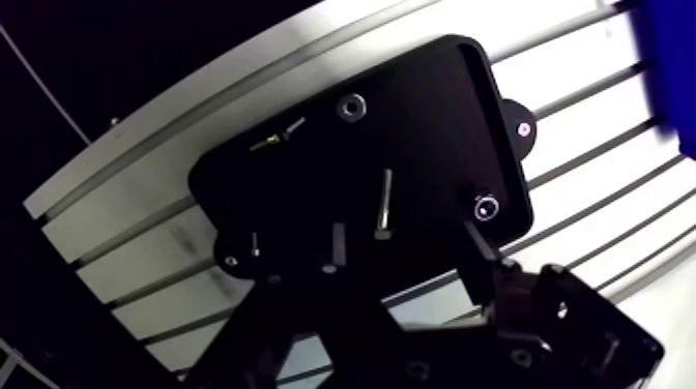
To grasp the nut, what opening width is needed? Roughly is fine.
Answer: 2 cm
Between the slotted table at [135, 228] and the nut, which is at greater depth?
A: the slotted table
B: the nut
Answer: A
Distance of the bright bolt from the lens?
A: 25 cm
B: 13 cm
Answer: A
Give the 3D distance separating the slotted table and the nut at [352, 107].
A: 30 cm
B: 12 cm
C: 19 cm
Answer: C
